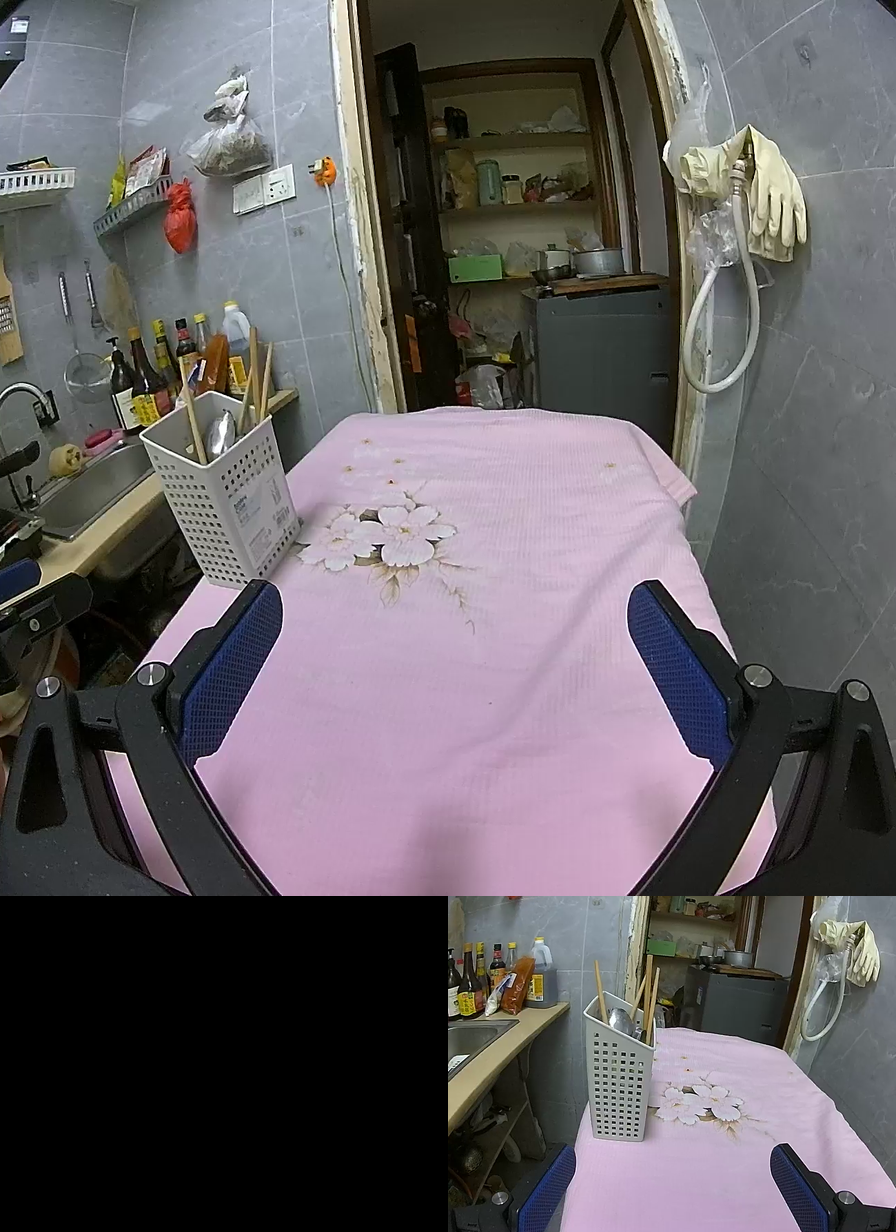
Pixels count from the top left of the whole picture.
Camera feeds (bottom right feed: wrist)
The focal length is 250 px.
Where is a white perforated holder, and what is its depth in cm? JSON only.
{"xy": [619, 1074], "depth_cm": 26.5}
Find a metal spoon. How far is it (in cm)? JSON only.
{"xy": [622, 1022], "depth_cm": 32.8}
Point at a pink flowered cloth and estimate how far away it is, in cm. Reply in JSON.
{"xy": [710, 1199], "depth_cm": 25.4}
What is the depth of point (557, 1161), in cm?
9.0
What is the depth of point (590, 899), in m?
0.664
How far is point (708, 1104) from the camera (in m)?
0.414
